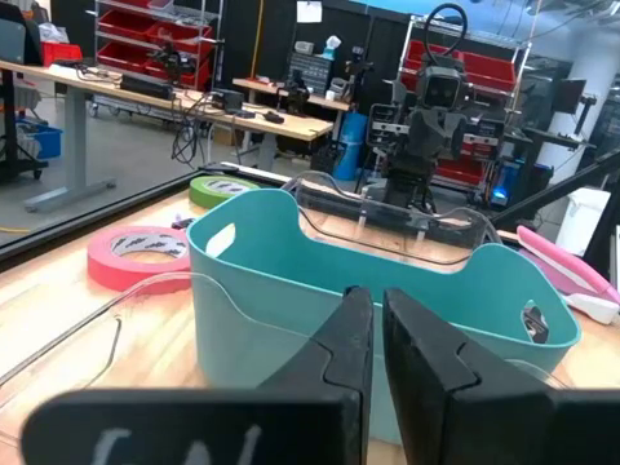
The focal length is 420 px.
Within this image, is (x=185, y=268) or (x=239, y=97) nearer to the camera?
(x=185, y=268)

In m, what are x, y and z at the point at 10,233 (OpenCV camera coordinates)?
(-1.505, 0.004, 2.215)

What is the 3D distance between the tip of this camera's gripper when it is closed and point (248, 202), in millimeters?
295

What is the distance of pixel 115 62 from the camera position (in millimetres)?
4682

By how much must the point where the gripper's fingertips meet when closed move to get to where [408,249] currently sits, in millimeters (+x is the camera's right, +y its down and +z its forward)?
(147, 9, 579)

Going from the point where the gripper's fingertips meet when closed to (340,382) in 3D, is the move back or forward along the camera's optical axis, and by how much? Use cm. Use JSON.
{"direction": "back", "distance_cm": 4.8}

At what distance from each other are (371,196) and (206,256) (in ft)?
1.890

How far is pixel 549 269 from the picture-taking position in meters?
0.589

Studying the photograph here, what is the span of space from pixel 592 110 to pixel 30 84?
434.3 cm

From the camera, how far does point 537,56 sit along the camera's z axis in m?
3.919

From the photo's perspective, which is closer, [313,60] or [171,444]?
[171,444]

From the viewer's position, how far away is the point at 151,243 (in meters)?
0.494

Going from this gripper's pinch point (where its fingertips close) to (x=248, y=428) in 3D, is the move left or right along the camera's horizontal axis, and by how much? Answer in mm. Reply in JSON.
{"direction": "left", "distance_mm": 24}

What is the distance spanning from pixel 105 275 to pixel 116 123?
15.471ft

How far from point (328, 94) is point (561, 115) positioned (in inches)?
87.45

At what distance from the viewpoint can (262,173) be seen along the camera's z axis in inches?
34.16

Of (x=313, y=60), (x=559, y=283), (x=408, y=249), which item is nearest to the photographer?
(x=559, y=283)

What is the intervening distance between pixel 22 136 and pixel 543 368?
3.288 meters

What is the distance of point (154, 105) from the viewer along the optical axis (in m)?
2.104

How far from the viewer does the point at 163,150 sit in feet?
13.251

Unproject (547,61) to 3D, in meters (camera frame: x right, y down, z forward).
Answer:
(2.310, -1.670, 3.894)

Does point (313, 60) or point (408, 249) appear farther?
point (313, 60)

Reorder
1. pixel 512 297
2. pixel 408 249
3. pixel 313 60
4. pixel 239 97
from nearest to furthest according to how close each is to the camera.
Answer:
pixel 512 297, pixel 408 249, pixel 239 97, pixel 313 60

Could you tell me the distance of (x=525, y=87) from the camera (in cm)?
368.4

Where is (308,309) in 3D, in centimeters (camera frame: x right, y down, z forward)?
(-0.1, 4.3, 23.4)

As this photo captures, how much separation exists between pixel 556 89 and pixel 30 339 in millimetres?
4111

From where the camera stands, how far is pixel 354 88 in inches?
169.79
